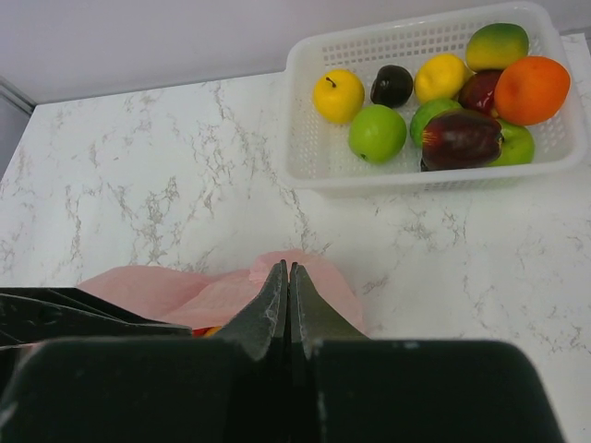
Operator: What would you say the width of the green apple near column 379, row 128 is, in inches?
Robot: 3.0 in.
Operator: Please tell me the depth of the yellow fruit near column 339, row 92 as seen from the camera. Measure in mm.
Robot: 535 mm.
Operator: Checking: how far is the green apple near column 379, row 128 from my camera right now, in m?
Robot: 0.480 m.
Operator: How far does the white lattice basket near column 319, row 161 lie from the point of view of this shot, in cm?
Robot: 56.1 cm.
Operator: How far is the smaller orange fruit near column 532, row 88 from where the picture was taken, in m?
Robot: 0.387 m.
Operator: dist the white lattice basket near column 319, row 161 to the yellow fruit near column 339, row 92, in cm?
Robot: 10.6 cm.
